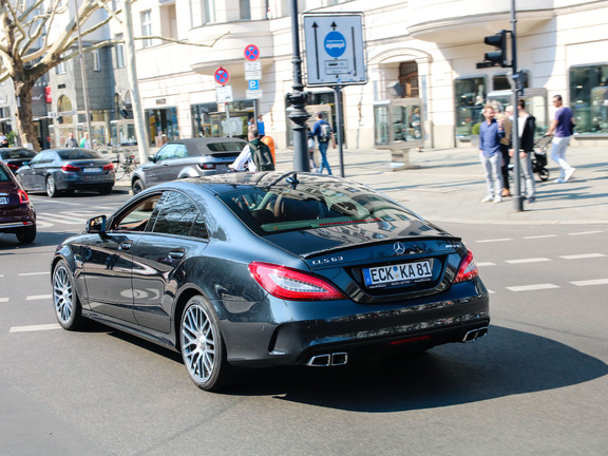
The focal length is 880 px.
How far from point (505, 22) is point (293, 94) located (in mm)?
13308

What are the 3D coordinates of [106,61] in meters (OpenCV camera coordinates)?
(-13.65, -11.47, 60.75)

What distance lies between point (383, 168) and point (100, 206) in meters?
8.89

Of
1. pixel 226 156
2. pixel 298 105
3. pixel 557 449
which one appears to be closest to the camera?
pixel 557 449

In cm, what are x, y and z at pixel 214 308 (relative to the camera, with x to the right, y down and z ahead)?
(-54, 49, 537)

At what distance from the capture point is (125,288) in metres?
6.59

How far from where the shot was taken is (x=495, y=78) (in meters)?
29.8

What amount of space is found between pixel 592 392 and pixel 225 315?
88.0 inches

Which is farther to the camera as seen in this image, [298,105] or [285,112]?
[285,112]

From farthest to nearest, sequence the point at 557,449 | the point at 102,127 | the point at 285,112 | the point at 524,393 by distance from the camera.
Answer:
1. the point at 102,127
2. the point at 285,112
3. the point at 524,393
4. the point at 557,449

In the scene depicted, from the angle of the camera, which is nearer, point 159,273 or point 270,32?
point 159,273

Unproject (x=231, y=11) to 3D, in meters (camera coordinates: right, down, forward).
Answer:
(-3.33, -10.00, 40.62)

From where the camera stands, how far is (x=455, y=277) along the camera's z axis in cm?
545

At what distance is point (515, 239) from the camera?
1250cm

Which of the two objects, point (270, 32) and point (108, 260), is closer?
point (108, 260)

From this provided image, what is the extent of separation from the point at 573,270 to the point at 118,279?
5350mm

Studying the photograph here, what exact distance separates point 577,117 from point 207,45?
16151mm

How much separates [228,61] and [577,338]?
3492 centimetres

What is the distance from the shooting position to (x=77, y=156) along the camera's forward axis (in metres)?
26.3

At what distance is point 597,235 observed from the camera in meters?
12.4

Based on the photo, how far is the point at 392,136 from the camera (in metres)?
24.6

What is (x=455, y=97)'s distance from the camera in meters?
31.3

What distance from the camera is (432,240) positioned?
5.46m
